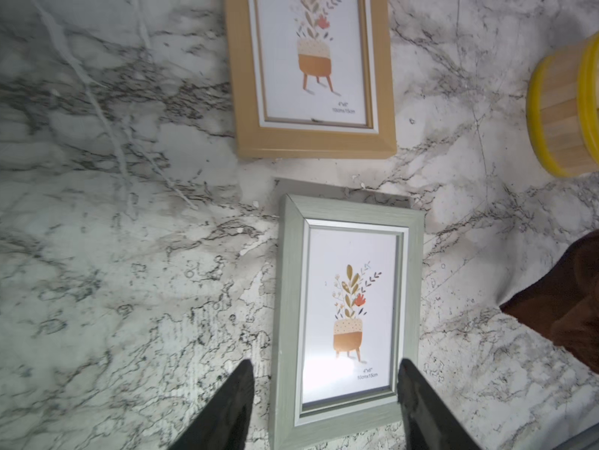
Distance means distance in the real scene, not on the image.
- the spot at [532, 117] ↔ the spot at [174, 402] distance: 47.8cm
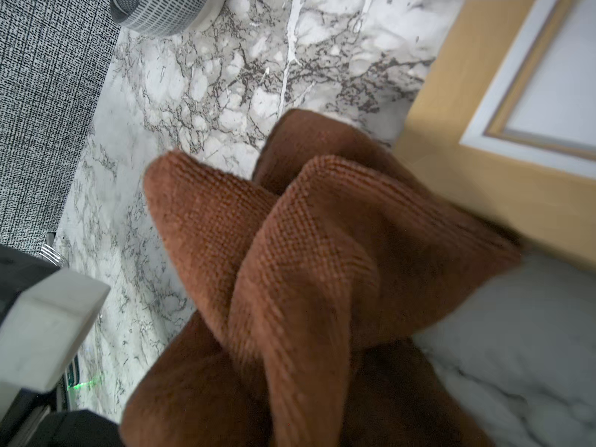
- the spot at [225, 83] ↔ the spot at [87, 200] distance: 30.9cm
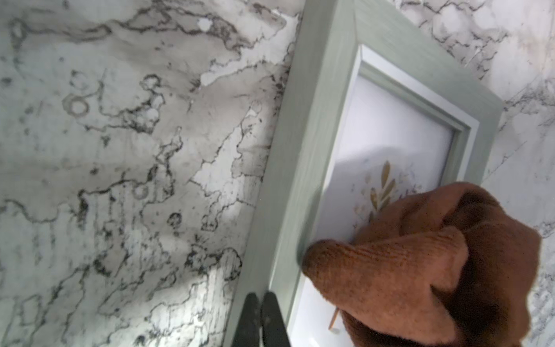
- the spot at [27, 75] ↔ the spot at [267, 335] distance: 8.9cm
